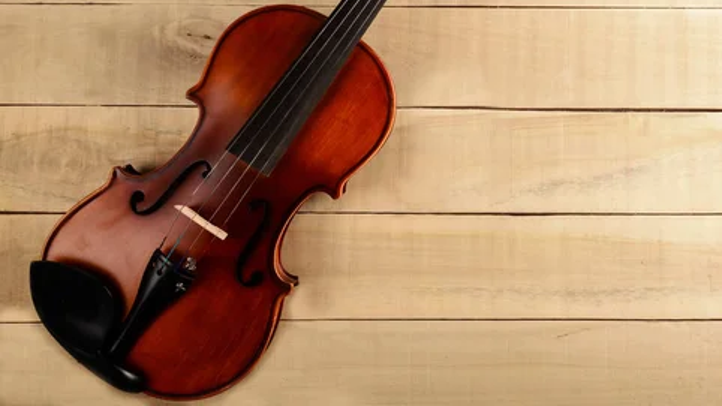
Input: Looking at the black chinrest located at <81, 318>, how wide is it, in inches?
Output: 2.5 in
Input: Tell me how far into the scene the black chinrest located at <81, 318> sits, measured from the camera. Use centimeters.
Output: 87.0 cm
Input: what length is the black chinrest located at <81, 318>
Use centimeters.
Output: 13.5 cm
